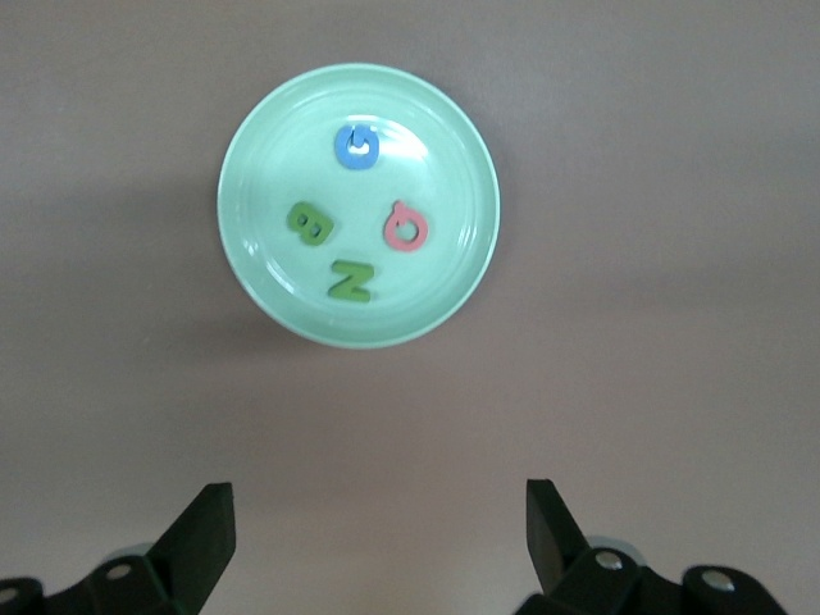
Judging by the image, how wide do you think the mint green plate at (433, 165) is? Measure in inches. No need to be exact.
8 inches.

